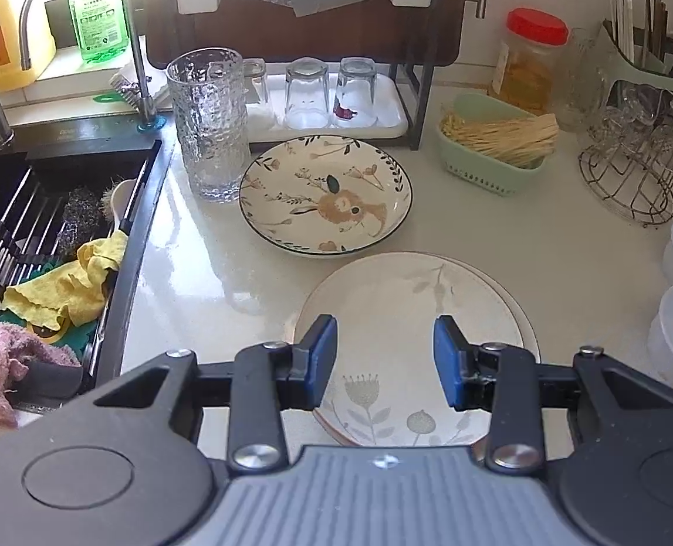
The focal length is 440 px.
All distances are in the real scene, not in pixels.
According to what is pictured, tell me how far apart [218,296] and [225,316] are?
0.93 inches

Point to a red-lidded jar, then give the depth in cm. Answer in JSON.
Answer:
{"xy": [533, 61], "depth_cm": 51.9}

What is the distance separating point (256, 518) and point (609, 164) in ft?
2.206

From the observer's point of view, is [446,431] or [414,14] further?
[414,14]

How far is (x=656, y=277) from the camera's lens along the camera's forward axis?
43.3cm

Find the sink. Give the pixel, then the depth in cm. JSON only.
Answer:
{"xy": [37, 219], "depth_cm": 56.5}

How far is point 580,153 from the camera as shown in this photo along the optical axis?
1.860 feet

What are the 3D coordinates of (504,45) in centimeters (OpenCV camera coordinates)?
(23.6, -32.3, 53.3)

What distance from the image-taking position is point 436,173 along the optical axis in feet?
1.724

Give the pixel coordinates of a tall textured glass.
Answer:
[210, 123]

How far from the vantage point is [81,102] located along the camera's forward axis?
61.2 centimetres

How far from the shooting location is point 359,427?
328 millimetres

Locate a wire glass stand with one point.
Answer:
(647, 149)

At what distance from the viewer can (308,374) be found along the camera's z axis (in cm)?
10.4

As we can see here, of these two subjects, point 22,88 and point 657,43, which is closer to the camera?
point 657,43

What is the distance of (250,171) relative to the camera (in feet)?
1.560

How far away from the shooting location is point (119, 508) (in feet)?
0.163

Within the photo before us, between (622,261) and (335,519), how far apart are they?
0.524 metres

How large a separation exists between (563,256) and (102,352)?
0.493 metres

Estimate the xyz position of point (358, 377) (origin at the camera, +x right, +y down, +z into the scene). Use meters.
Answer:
(0.017, 0.088, 0.361)

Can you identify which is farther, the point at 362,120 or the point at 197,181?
the point at 362,120
